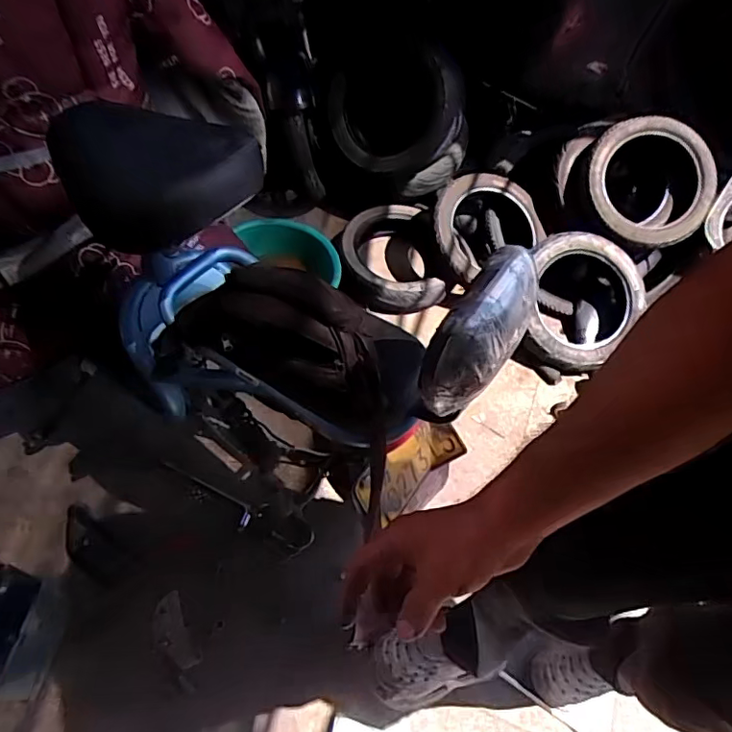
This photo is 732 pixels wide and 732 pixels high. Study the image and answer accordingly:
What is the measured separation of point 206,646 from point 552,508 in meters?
0.897

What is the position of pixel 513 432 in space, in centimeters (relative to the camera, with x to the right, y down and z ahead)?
(37.3, 16.9, 135.6)

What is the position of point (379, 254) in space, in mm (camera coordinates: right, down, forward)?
(42, -340, 1626)

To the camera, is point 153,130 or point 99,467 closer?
point 153,130

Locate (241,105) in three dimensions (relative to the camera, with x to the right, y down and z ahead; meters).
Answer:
(-0.247, -0.518, 1.065)

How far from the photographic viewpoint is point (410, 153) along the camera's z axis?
5.008 feet

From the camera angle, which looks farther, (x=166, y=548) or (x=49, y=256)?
(x=166, y=548)

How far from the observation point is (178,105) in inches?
40.50

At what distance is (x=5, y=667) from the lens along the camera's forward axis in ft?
2.798

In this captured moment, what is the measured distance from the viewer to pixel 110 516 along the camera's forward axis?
45.18 inches

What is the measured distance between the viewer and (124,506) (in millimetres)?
1157

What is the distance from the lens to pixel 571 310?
155.5 cm

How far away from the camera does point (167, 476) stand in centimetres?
119.0

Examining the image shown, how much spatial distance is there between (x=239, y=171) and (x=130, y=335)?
0.367m

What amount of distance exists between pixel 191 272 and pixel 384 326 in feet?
0.983

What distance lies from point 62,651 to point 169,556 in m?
0.234

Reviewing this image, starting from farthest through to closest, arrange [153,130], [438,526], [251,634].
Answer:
[251,634]
[153,130]
[438,526]

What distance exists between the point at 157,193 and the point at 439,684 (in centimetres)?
85.2

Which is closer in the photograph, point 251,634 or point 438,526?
point 438,526

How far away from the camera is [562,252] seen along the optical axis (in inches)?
56.47

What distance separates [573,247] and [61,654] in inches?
58.12

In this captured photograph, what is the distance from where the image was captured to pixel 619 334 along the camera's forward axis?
4.784 ft

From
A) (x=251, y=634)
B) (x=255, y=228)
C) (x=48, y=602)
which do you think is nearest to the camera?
(x=48, y=602)
